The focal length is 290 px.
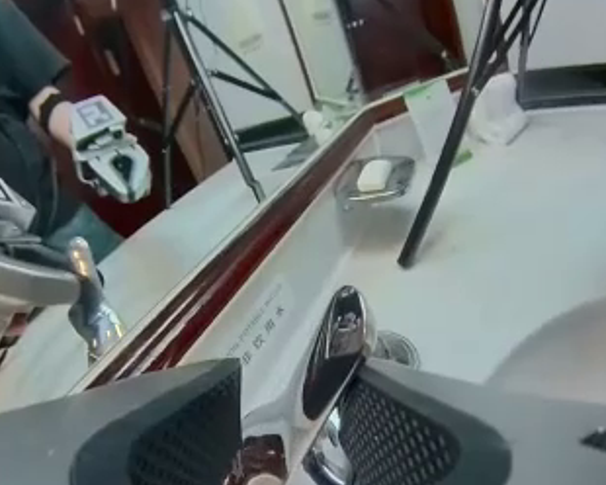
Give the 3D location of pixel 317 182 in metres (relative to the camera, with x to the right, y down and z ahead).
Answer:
(0.016, -0.066, 0.318)

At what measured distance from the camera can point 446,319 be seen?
0.257 meters

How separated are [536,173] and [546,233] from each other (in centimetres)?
15.0

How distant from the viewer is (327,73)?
70.7 centimetres

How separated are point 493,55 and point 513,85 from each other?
352 millimetres

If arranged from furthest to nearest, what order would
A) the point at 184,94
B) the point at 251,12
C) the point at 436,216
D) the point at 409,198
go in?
the point at 251,12 → the point at 184,94 → the point at 409,198 → the point at 436,216

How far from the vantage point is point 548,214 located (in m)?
0.306

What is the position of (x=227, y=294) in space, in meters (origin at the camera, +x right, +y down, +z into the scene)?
(-0.055, 0.039, 0.213)

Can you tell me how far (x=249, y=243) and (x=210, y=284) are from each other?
0.160 ft

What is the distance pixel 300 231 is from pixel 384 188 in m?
0.109

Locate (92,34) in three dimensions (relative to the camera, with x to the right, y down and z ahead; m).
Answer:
(-1.095, -1.066, 1.089)

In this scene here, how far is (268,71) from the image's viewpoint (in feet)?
2.459

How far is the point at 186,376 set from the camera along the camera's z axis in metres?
0.095

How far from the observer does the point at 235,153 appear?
16.57 inches

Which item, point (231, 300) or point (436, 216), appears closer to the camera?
point (231, 300)

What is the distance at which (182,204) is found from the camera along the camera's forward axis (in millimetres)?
768

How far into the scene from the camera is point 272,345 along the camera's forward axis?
0.263m

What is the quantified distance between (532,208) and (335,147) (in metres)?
0.268

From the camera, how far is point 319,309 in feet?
1.039

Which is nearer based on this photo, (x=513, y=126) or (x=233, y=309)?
(x=233, y=309)

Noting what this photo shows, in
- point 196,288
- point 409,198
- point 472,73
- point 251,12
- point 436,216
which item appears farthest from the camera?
point 251,12

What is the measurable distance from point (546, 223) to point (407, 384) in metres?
0.334

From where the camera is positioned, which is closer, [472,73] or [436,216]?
[472,73]
